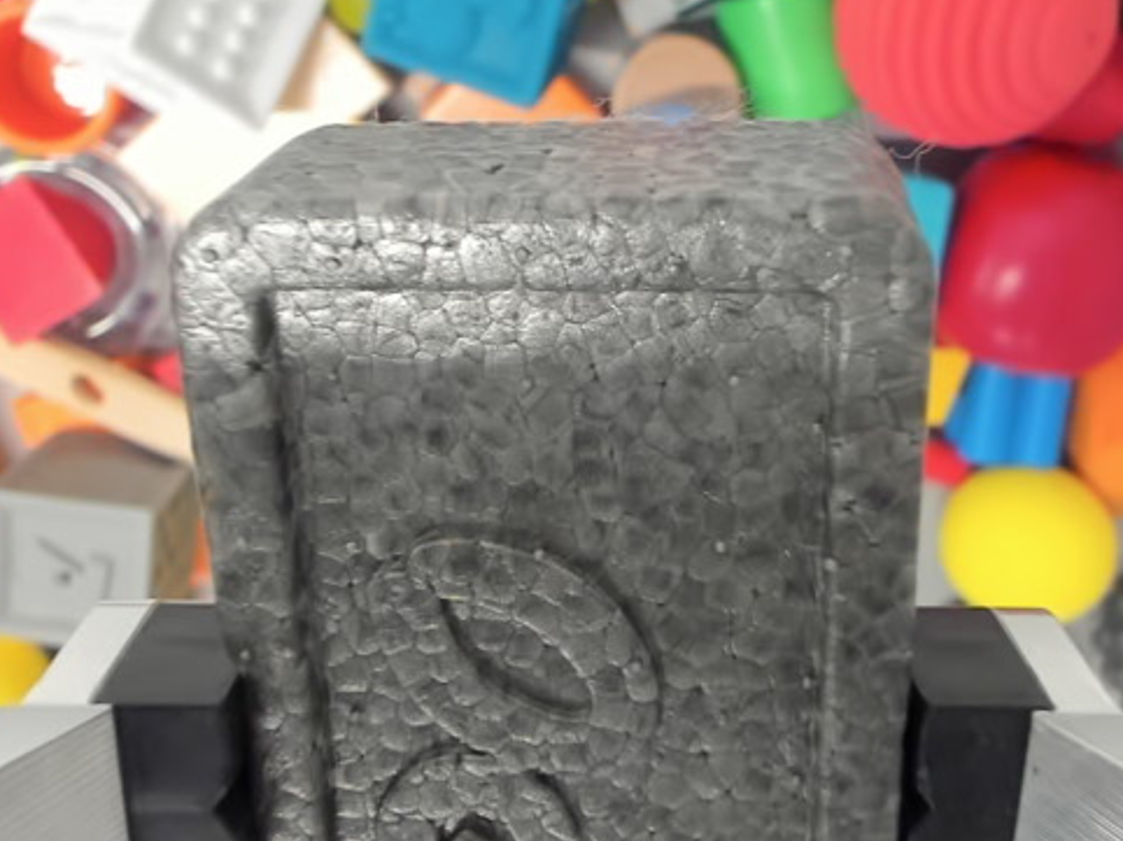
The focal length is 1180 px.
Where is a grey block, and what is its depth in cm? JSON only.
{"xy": [558, 399], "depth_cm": 8.3}
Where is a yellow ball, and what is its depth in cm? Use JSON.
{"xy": [1023, 534], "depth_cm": 42.8}
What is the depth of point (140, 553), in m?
0.401
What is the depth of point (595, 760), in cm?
9.3
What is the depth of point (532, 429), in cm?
8.4
